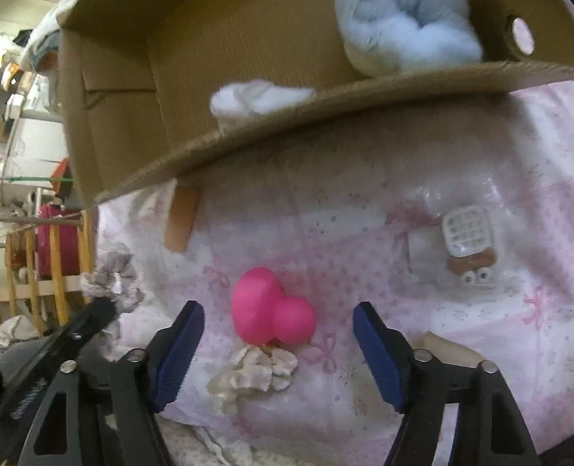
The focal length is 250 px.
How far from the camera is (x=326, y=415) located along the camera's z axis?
122 millimetres

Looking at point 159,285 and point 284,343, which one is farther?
point 159,285

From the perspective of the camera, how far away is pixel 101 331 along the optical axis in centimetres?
14.3

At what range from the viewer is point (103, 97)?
0.473 feet

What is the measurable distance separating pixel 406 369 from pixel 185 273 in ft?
0.56

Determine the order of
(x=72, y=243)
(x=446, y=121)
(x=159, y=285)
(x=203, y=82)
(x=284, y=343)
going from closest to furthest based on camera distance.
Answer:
(x=446, y=121) < (x=284, y=343) < (x=203, y=82) < (x=159, y=285) < (x=72, y=243)

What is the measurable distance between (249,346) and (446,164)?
147mm

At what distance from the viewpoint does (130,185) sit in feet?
0.38

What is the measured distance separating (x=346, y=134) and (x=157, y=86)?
19.4 centimetres

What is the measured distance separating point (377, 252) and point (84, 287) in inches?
7.40

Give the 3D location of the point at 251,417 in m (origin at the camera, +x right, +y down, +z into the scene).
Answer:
(-0.025, 0.132, 0.143)

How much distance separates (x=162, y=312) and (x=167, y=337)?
148 mm

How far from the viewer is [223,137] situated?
0.259 ft

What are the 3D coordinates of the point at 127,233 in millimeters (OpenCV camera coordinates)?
(-171, -1, 230)

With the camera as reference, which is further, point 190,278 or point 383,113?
point 190,278

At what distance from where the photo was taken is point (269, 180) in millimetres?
153

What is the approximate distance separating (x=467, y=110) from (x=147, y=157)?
23.2 centimetres

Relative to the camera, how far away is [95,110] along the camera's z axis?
0.455ft

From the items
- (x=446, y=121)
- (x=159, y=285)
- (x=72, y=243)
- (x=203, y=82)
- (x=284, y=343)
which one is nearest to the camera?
(x=446, y=121)

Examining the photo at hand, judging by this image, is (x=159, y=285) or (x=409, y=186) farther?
(x=159, y=285)

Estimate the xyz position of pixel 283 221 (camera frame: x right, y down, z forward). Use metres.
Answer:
(-0.002, -0.007, 0.151)

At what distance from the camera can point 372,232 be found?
12.8cm

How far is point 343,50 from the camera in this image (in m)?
0.13
